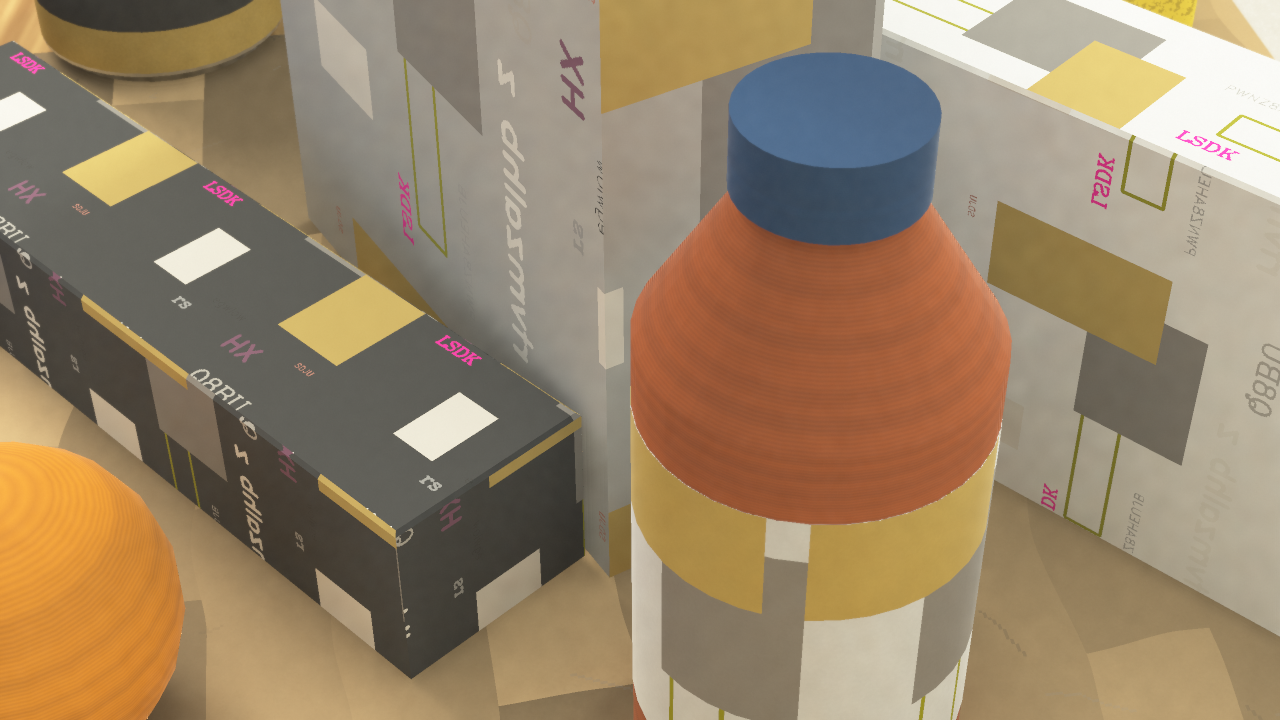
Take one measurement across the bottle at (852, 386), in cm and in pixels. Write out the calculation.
Actual size ≈ 5.6 cm
Opposite edges: (630, 386), (1006, 386)
Apparent size = 1006 − 630 = 376 px
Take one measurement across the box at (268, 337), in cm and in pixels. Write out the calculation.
Actual size ≈ 5.7 cm
Opposite edges: (171, 484), (327, 248)
Apparent size = √((327 − 171)² + (484 − 248)²) = 283 px
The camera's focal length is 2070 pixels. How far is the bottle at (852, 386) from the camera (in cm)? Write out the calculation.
Depth = focal length × actual size ÷ apparent size = 2070 × 5.6 ÷ 376 = 30.8 cm
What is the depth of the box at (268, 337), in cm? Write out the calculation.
Depth = focal length × actual size ÷ apparent size = 2070 × 5.7 ÷ 283 = 41.7 cm
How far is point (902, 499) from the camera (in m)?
0.304
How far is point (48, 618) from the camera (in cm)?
33.4
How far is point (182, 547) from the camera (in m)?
0.412
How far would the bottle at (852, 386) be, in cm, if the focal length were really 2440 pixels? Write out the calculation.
Depth = focal length × actual size ÷ apparent size = 2440 × 5.6 ÷ 376 = 36.3 cm
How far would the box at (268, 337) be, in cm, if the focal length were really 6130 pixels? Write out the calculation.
Depth = focal length × actual size ÷ apparent size = 6130 × 5.7 ÷ 283 = 123.5 cm
